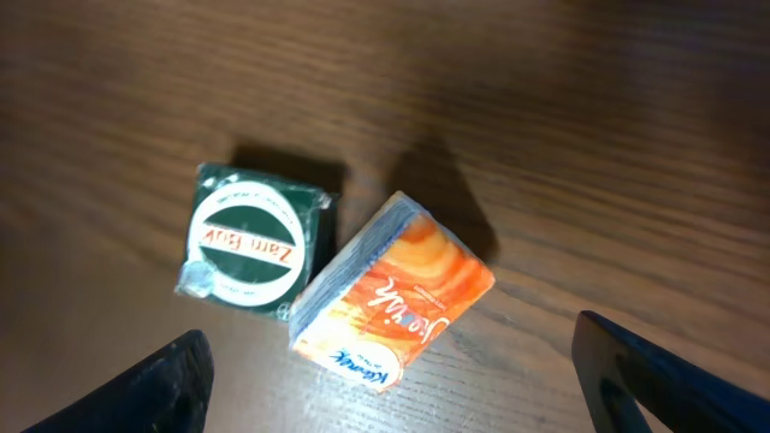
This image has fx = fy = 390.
Relative to the TCP, is the dark green Zam-Buk box seen at column 258, row 214 off to the right?
no
The packet seen at column 404, row 277 closer than 10 centimeters to the fingertips?
yes
How far should the end effector advance along its axis to be level with the dark green Zam-Buk box seen at column 258, row 214?
approximately 8.6 centimeters
